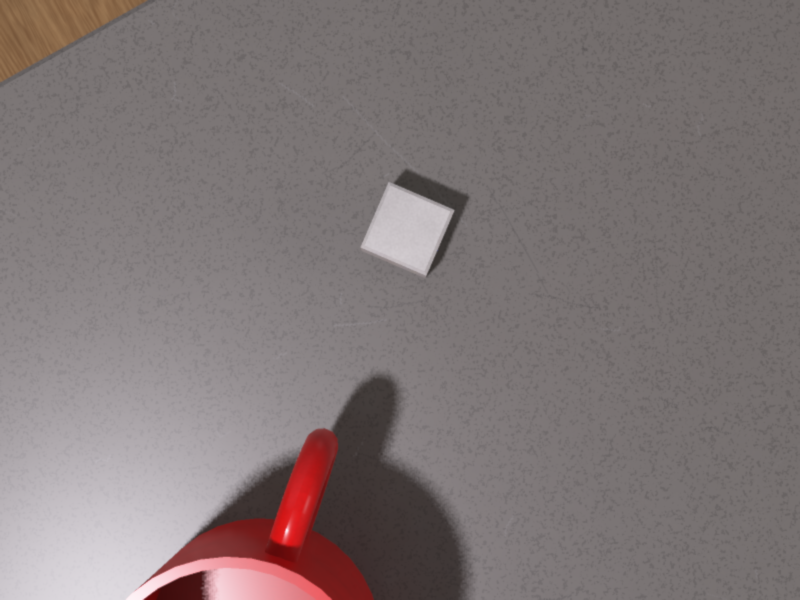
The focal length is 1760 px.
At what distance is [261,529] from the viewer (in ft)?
1.834

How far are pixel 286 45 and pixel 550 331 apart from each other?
13.2 centimetres

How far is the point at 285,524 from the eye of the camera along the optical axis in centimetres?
49.8

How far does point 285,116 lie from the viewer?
0.598 m

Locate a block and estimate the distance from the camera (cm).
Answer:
[407, 230], 57.3 cm

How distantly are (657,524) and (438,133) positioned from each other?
0.151m

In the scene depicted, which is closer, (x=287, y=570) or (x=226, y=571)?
(x=287, y=570)

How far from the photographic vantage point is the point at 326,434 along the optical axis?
1.723ft

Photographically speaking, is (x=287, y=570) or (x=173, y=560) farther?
(x=173, y=560)

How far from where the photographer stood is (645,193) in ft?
1.958

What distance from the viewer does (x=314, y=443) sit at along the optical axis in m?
0.515

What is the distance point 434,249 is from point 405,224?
0.012m

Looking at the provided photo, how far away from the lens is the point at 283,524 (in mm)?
498

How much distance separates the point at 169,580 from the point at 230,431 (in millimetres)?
117

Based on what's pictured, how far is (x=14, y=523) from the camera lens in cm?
59.4

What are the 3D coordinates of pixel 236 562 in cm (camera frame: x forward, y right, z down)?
(48.3, -4.5, 7.2)

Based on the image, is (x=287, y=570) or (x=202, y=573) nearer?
(x=287, y=570)

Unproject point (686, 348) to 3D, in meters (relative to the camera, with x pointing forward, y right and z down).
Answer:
(0.595, 0.097, 0.016)
